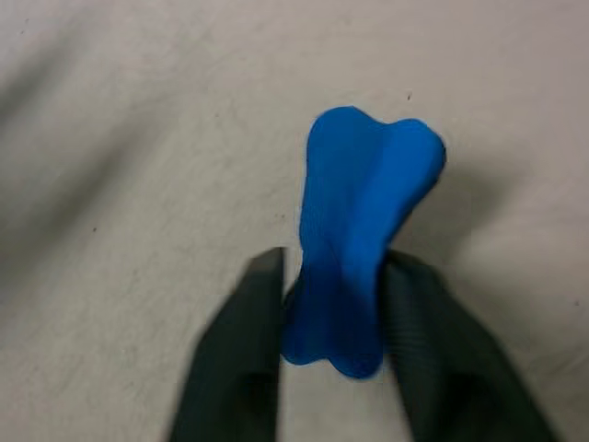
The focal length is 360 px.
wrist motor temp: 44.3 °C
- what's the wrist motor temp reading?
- 44.3 °C
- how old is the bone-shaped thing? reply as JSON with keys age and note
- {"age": null, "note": "can't tell its age from a photo"}
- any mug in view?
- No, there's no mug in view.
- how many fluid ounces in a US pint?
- 16 fluid ounces
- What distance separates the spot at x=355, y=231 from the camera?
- 9.2 cm
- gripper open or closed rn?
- Mostly closed, around the blue piece
